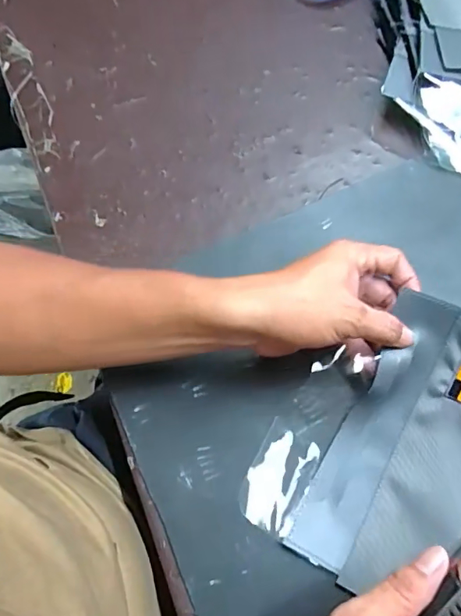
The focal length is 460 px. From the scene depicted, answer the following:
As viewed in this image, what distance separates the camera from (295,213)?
17.25 inches

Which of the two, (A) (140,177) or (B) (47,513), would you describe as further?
(A) (140,177)

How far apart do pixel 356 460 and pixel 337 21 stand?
486 mm

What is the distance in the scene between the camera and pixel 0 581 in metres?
0.249

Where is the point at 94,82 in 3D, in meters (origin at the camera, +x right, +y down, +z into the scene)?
(-0.139, -0.238, 0.545)

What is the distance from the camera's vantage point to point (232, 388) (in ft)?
1.244

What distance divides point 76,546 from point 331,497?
17.4cm

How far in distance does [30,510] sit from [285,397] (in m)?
0.186

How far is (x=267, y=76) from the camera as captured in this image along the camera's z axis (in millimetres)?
519

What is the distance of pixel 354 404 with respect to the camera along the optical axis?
0.345 meters

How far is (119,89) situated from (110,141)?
0.070 meters

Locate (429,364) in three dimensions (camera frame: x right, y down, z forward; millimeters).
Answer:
(152, 44, 330)

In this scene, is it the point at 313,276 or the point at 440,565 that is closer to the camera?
the point at 440,565

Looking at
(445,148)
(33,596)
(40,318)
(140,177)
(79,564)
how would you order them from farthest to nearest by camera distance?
(140,177) → (445,148) → (40,318) → (79,564) → (33,596)

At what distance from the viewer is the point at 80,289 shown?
1.049 ft

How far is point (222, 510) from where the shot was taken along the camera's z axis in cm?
33.9

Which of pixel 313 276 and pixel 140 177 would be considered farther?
pixel 140 177

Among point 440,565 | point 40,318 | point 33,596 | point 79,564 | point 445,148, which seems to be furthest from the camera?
point 445,148

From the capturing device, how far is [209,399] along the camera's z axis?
38.0 centimetres

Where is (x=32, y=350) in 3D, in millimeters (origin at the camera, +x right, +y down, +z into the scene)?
(-129, 31, 333)

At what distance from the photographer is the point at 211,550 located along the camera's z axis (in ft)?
1.084

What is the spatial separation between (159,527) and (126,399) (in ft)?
0.339

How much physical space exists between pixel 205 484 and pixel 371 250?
0.709ft
